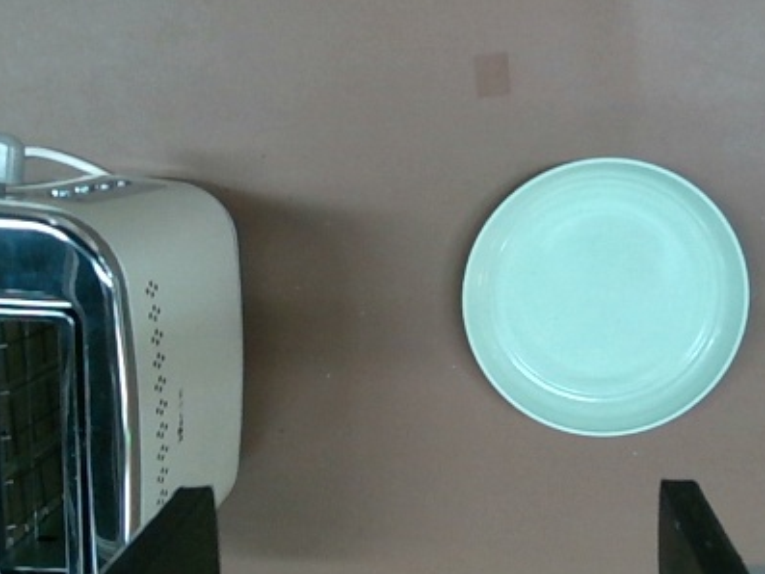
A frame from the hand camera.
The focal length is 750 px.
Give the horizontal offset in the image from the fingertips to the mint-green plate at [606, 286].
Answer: right: 92 mm
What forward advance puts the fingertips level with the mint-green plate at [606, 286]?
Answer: 369 mm
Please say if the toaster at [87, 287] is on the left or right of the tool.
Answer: left
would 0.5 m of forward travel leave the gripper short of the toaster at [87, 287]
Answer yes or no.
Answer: no
